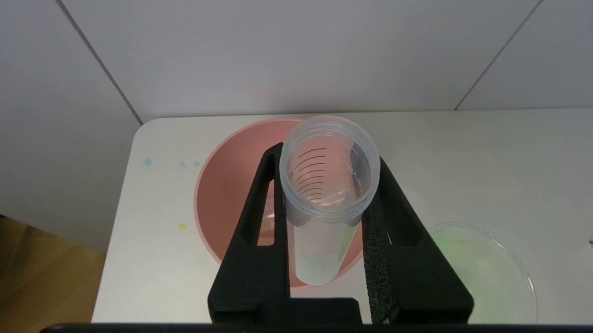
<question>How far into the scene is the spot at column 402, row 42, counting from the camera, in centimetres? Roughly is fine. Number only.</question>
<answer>28</answer>
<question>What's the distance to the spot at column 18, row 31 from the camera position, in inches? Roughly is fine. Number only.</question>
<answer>10</answer>
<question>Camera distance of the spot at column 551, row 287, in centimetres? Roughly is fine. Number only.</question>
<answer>29</answer>
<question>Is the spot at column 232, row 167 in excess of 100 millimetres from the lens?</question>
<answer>Yes</answer>
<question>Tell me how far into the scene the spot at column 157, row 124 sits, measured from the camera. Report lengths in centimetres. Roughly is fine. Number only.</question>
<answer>36</answer>
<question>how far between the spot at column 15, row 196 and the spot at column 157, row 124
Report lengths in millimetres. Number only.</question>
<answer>399</answer>
